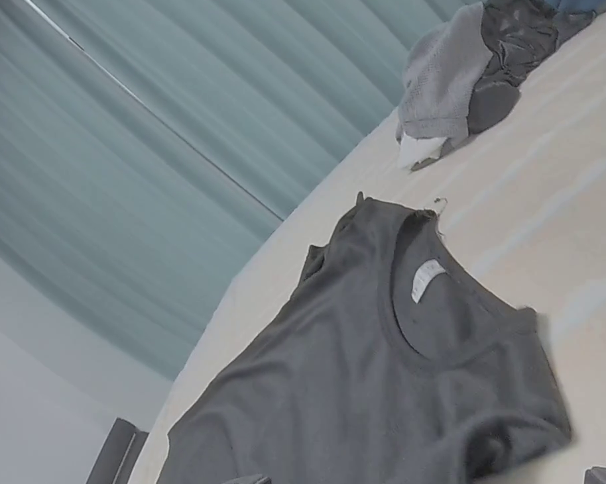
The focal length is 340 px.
Query: What's the front-to-back distance from the spot at (496, 412) to the spot at (405, 428), relative to the camera?
Result: 4.3 cm
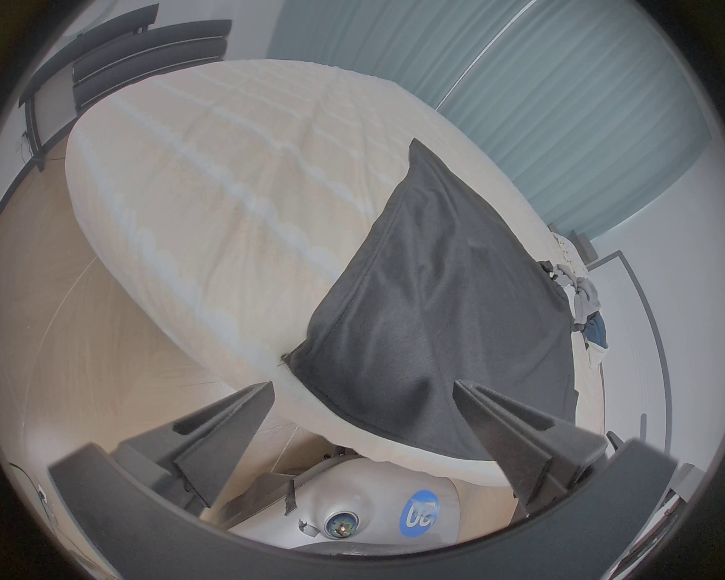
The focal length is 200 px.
Query: What's the front-to-back distance from the spot at (293, 284) to the spot at (523, 276), relative to the camera?
Result: 17.9 cm
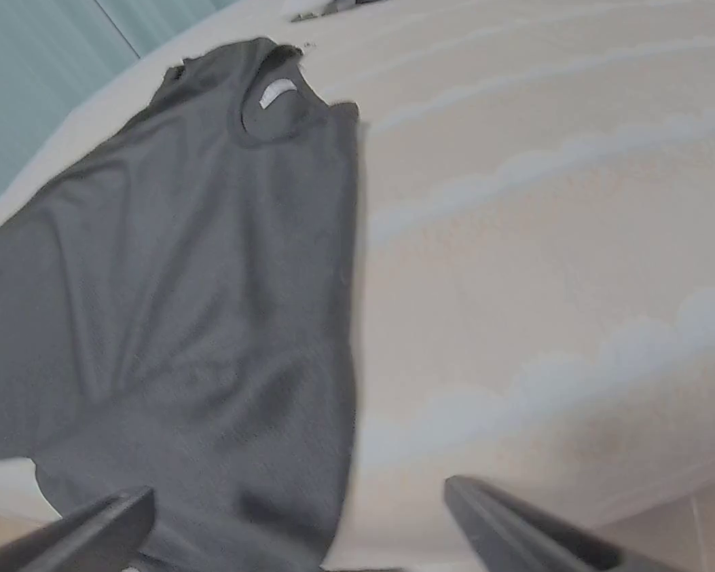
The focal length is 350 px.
Query: What's the front-to-back distance from the spot at (368, 417) to the spot at (340, 189), relative to the camera?
Result: 5.6 cm
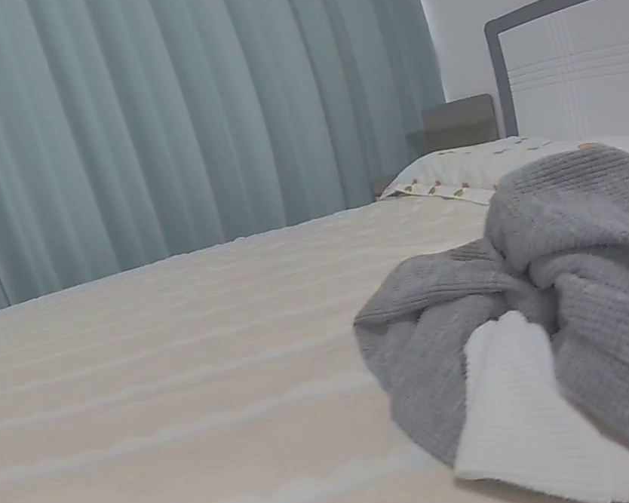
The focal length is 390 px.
Query: What's the front-to-back distance from the spot at (320, 325) to the spot at (221, 119), relative to the camera?
Result: 91.4 cm
